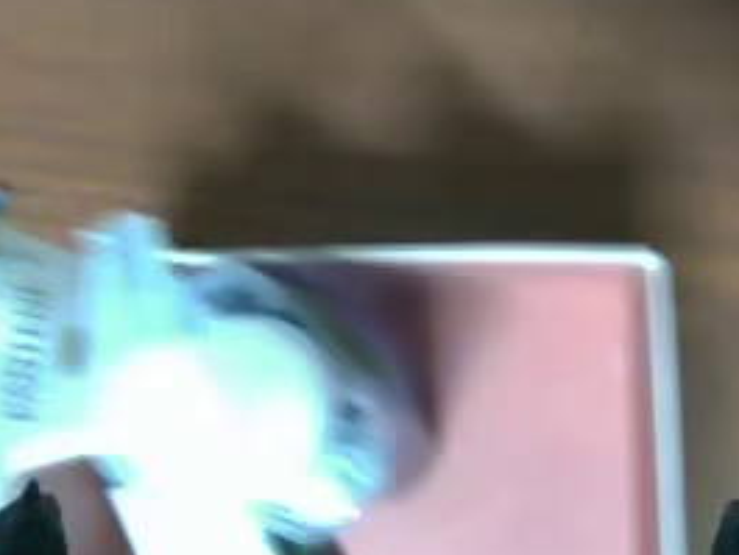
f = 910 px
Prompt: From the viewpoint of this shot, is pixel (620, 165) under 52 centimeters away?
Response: yes

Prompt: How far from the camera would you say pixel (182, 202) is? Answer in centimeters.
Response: about 36.0 centimeters

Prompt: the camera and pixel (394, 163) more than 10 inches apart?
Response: yes

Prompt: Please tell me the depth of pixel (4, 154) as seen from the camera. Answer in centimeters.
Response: about 37.9 centimeters

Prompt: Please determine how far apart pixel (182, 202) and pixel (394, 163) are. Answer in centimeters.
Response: about 8.6 centimeters

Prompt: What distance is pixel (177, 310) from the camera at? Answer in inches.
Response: about 7.1 inches

